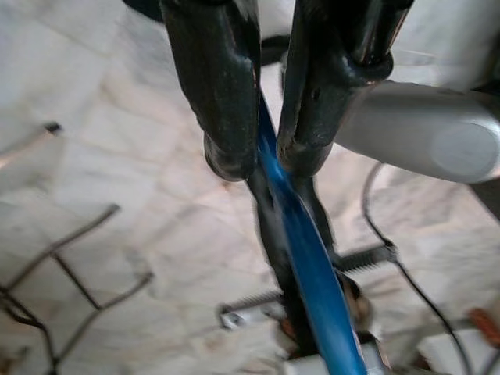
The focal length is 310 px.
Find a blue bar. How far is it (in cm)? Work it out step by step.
Position in the image: (312, 273)
Edges: (288, 245), (319, 235)
Size in pixels = sqrt((319 - 288)**2 + (245 - 235)**2) = 33 px
Actual size ~ 1.1 cm
Distance = focal length * actual size / size in pixels = 310 * 1.1 / 33 = 10.3 cm
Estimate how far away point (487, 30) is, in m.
0.915
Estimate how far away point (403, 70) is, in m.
0.936
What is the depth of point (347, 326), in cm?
9.7
